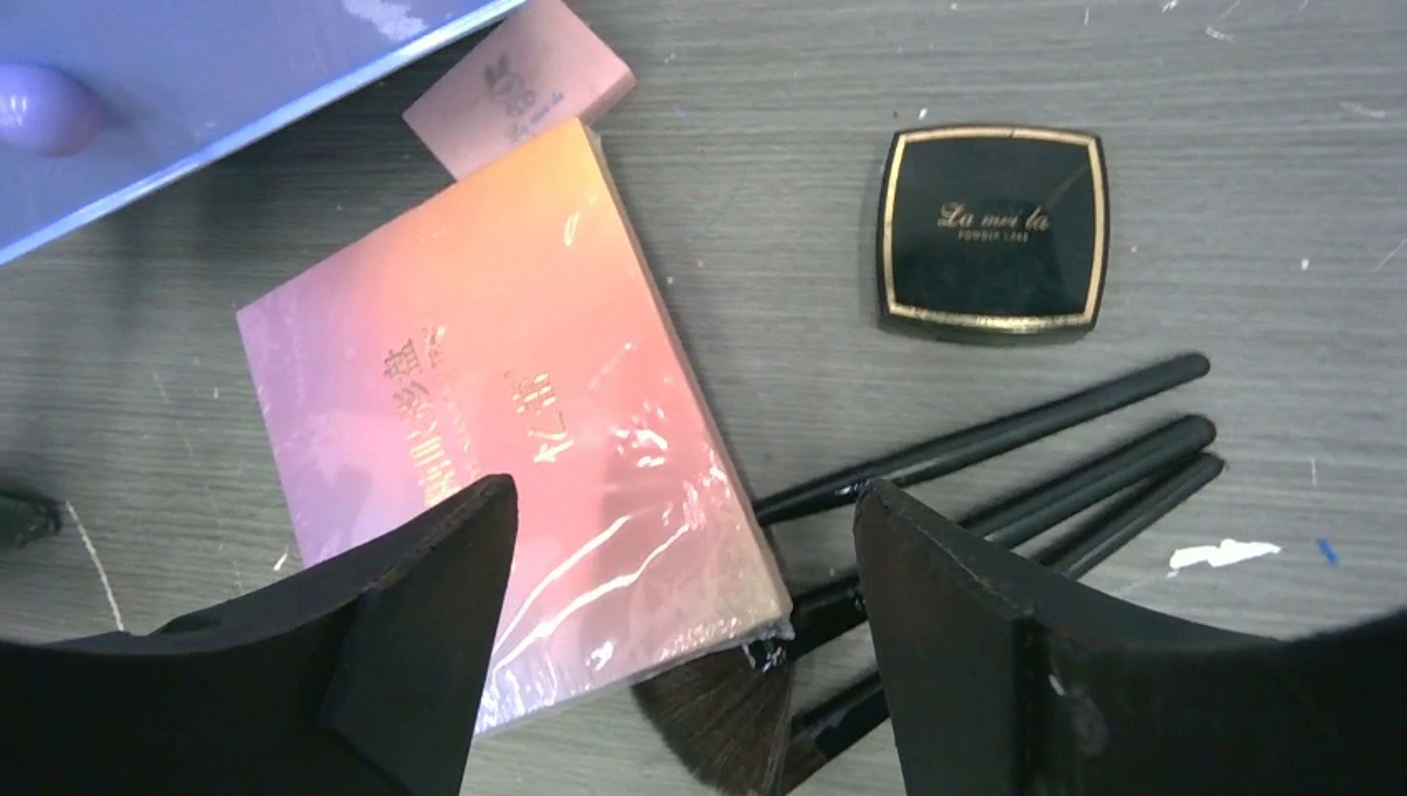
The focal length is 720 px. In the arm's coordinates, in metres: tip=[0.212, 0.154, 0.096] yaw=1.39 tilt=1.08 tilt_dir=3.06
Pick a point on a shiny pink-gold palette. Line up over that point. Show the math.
Shiny pink-gold palette: pixel (467, 355)
Spot straight below the gripper: (722, 509)
Offset right in the picture ≈ -0.085 m
Offset up in the picture ≈ 0.052 m
Picture right, in the arm's axes = (cos(yaw), sin(yaw)) = (cos(1.39), sin(1.39)) = (0.180, 0.984)
Picture up, in the arm's axes = (-sin(yaw), cos(yaw)) = (-0.984, 0.180)
Move = offset right × picture right + offset up × picture up = -0.085 × (0.180, 0.984) + 0.052 × (-0.984, 0.180) = (-0.066, -0.074) m
Goal = tip + move = (0.212, 0.154) + (-0.066, -0.074) = (0.146, 0.080) m
Distance to move = √((-0.066)² + (-0.074)²) = 0.099 m
Lined up before the move (within 0.02 m)? 0.099 ≥ 0.02, so no
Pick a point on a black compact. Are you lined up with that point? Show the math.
Black compact: pixel (994, 206)
Spot straight below the gripper: (722, 509)
Offset right in the picture ≈ 0.082 m
Offset up in the picture ≈ 0.089 m
Picture right, in the arm's axes = (cos(yaw), sin(yaw)) = (cos(1.39), sin(1.39)) = (0.180, 0.984)
Picture up, in the arm's axes = (-sin(yaw), cos(yaw)) = (-0.984, 0.180)
Move = offset right × picture right + offset up × picture up = 0.082 × (0.180, 0.984) + 0.089 × (-0.984, 0.180) = (-0.073, 0.097) m
Goal = tip + move = (0.212, 0.154) + (-0.073, 0.097) = (0.139, 0.251) m
Distance to move = √((-0.073)² + 0.097²) = 0.121 m
Lined up (within 0.02 m)? 0.121 ≥ 0.02, so no
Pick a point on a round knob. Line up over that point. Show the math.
Round knob: pixel (50, 115)
Spot straight below the gripper: (722, 509)
Offset right in the picture ≈ -0.129 m
Offset up in the picture ≈ 0.080 m
Picture right, in the arm's axes = (cos(yaw), sin(yaw)) = (cos(1.39), sin(1.39)) = (0.180, 0.984)
Picture up, in the arm's axes = (-sin(yaw), cos(yaw)) = (-0.984, 0.180)
Move = offset right × picture right + offset up × picture up = -0.129 × (0.180, 0.984) + 0.080 × (-0.984, 0.180) = (-0.102, -0.113) m
Goal = tip + move = (0.212, 0.154) + (-0.102, -0.113) = (0.110, 0.041) m
Distance to move = √((-0.102)² + (-0.113)²) = 0.152 m
Lined up before the move (within 0.02 m)? 0.152 ≥ 0.02, so no
